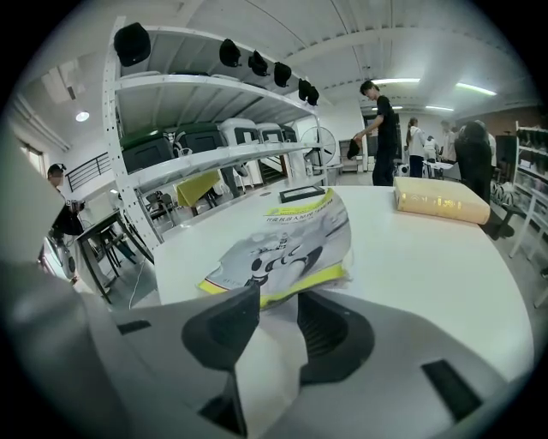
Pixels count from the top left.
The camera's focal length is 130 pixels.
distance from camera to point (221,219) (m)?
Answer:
approximately 0.457 m
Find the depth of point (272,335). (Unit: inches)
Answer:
approximately 3.9 in
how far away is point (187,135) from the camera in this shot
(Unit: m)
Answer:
approximately 0.560 m
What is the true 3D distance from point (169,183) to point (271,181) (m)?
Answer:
approximately 4.008 m
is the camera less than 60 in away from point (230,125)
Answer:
yes
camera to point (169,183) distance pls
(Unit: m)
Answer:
approximately 0.804 m
